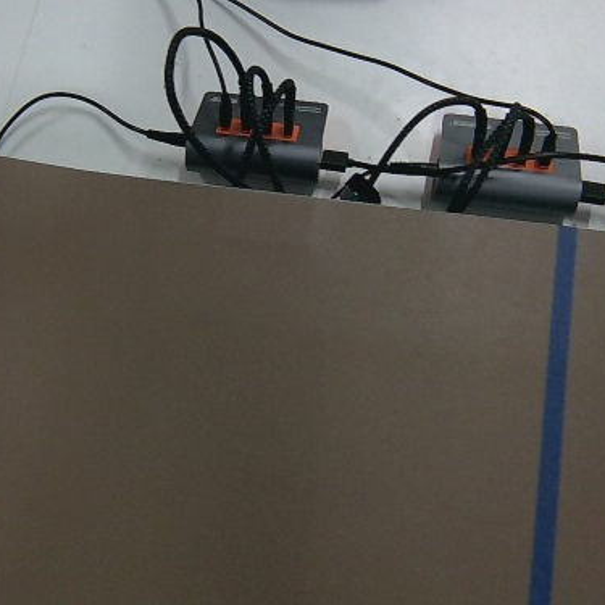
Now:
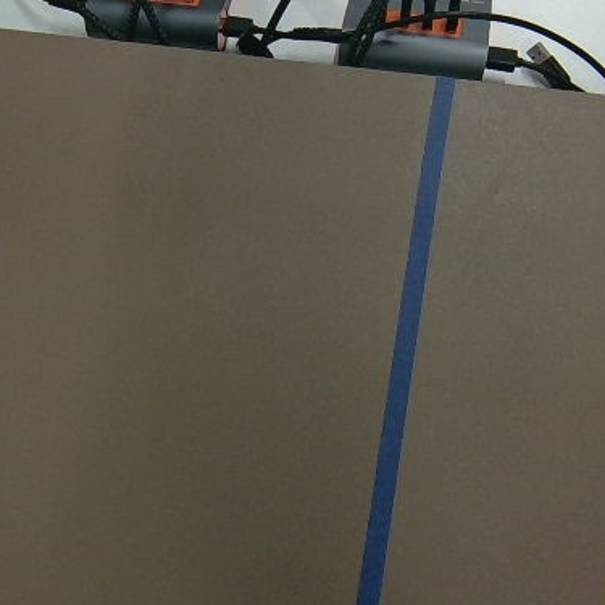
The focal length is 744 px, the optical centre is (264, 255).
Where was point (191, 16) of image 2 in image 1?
[290, 151]
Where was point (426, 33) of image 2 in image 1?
[520, 169]
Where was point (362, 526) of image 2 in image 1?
out of view
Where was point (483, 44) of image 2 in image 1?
[575, 180]
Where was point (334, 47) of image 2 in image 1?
[427, 180]
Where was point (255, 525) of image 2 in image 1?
out of view
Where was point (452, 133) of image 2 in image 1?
[578, 283]
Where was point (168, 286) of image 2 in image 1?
[310, 438]
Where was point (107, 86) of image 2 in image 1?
[236, 235]
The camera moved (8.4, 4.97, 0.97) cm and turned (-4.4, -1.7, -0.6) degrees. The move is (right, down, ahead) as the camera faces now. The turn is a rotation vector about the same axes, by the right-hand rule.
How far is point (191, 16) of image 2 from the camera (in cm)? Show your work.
Match in image 1: (290, 151)
Lens distortion: small
Corrected for the turn = (290, 151) rotated by (4.4, 1.7, 0.6) degrees = (314, 92)
Parallax in x = 314 - 191 = 123 px
Pixels from centre = 314 - 264 = 50 px
Depth = (focal length × move right - pixels from centre × move ahead) / parallax = (744 × 8.4 - 50 × 0.97) / 123 = (6249.6 - 48.5) / 123 = 6201.1 / 123 = 50.4 cm
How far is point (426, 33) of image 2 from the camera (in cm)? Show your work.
Match in image 1: (520, 169)
Lens distortion: small
Corrected for the turn = (520, 169) rotated by (4.4, 1.7, 0.6) degrees = (549, 112)
Parallax in x = 549 - 426 = 123 px
Pixels from centre = 549 - 264 = 285 px
Depth = (focal length × move right - pixels from centre × move ahead) / parallax = (744 × 8.4 - 285 × 0.97) / 123 = (6249.6 - 276.45) / 123 = 5973.15 / 123 = 48.6 cm
